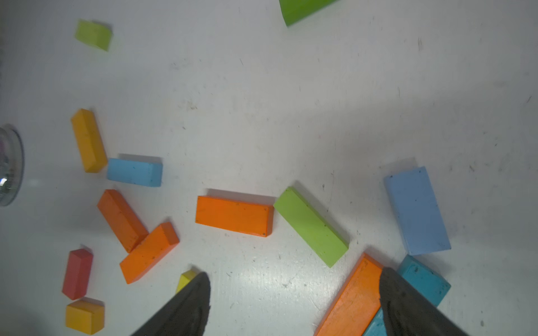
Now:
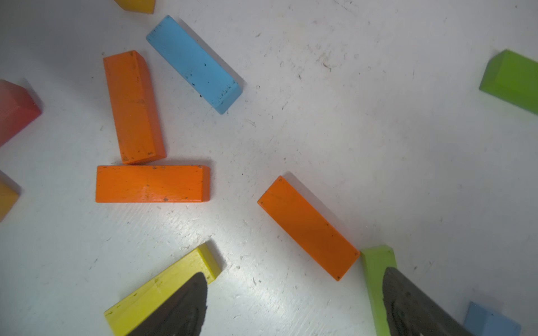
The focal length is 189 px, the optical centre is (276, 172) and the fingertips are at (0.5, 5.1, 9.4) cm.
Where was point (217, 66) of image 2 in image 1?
[140, 163]
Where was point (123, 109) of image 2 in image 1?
[114, 223]
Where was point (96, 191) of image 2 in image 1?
[125, 278]
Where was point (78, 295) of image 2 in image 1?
out of view
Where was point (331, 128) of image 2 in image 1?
[216, 140]
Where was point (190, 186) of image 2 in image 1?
[161, 240]
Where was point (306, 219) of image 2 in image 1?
[225, 210]
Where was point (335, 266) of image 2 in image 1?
[258, 227]
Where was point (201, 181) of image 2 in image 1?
[164, 233]
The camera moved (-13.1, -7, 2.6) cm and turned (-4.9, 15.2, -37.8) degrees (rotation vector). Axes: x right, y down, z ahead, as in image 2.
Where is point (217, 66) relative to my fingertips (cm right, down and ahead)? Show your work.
Same point in image 1: (140, 163)
Lens distortion: small
With the camera's turn undone = (140, 163) rotated by (4.9, -15.2, 37.8) degrees = (96, 18)
Parallax in x = 96 - 217 = -121 px
Pixels from centre = 96 - 276 = -180 px
Depth = (focal length * move right - pixels from centre * move ahead) / parallax = (189 * (-13.1) - (-180) * 2.6) / (-121) = (-2475.9 - (-468)) / (-121) = -2007.9 / (-121) = 16.6 cm
Right of the camera ≈ -5.3 cm
Down from the camera ≈ -8.7 cm
Offset = (right, down, depth) - fingertips = (-5.3, -8.7, 16.6) - (0.5, 5.1, 9.4) = (-5.8, -13.8, 7.2) cm
Between the fingers? no
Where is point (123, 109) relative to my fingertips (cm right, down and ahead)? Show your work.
Same point in image 1: (114, 223)
Lens distortion: small
With the camera's turn undone = (114, 223) rotated by (4.9, -15.2, 37.8) degrees = (9, 53)
Parallax in x = 9 - 123 = -114 px
Pixels from centre = 9 - 276 = -267 px
Depth = (focal length * move right - pixels from centre * move ahead) / parallax = (189 * (-13.1) - (-267) * 2.6) / (-114) = (-2475.9 - (-694.2)) / (-114) = -1781.7 / (-114) = 15.6 cm
Right of the camera ≈ -12.7 cm
Down from the camera ≈ -4.9 cm
Offset = (right, down, depth) - fingertips = (-12.7, -4.9, 15.6) - (0.5, 5.1, 9.4) = (-13.2, -10.0, 6.2) cm
Between the fingers? no
